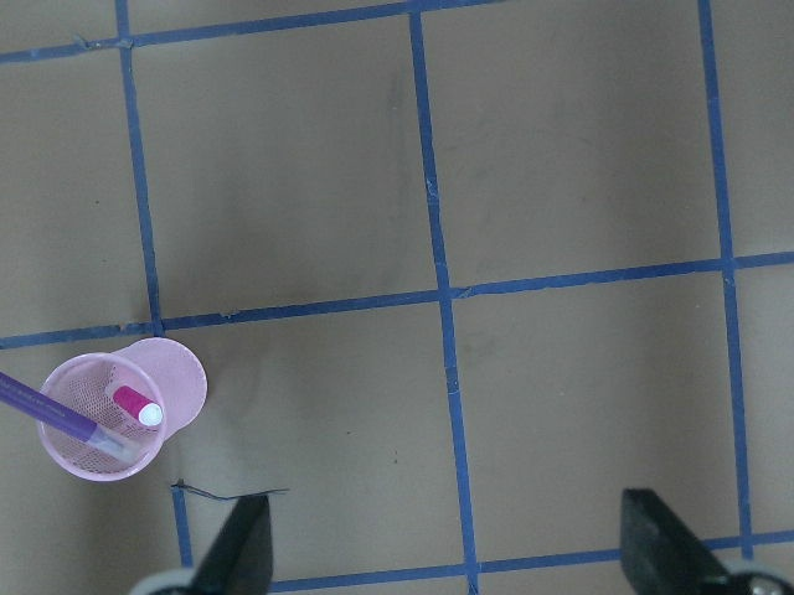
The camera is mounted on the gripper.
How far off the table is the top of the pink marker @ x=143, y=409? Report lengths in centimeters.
10.5
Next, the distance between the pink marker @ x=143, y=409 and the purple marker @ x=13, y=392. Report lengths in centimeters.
7.8
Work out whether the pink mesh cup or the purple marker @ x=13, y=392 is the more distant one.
pink mesh cup
